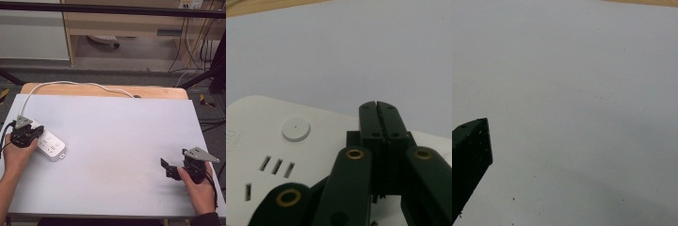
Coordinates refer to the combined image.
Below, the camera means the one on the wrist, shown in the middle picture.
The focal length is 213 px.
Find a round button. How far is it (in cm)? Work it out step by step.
Location: (295, 128)
Endpoints: (282, 129), (309, 129)
Size in the image = 309 − 282 = 27 px
Real size ≈ 1.4 cm
Depth = focal length × real size ÷ size in the image = 213 × 1.4 ÷ 27 = 11.0 cm
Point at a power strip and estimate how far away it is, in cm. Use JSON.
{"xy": [245, 157], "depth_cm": 10.4}
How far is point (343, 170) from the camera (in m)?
0.062
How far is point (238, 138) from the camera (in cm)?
11.0
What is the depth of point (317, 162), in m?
0.103
